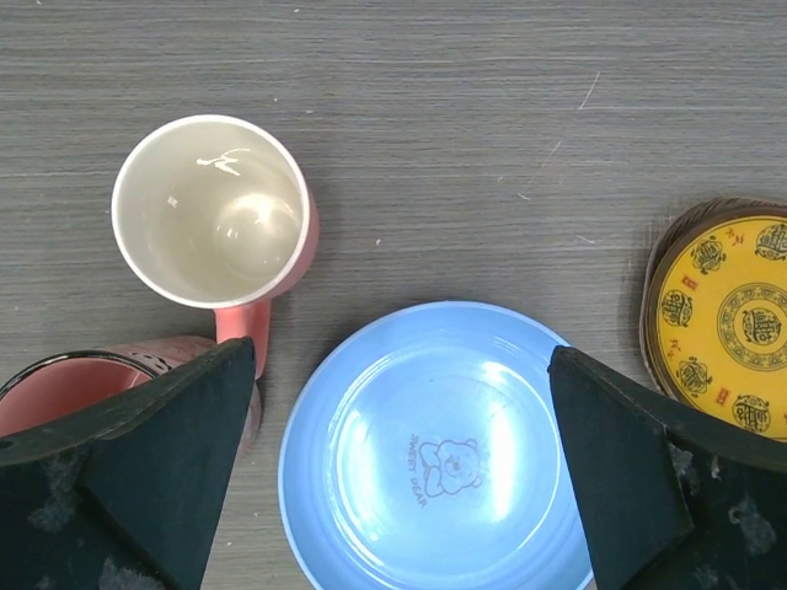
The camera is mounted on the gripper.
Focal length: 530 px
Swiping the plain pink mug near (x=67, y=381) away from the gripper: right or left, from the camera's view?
Left
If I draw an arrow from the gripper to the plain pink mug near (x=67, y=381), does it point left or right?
Left
